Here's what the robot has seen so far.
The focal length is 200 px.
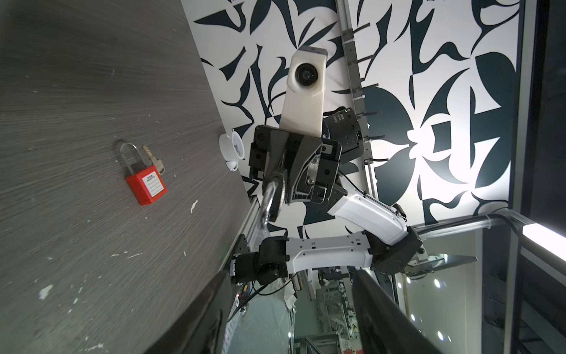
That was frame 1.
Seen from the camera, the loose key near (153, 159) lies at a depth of 33.8 cm.
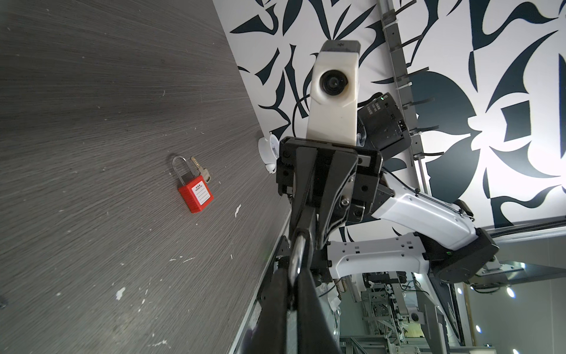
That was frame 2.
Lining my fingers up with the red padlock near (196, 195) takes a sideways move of 14.6 cm left.
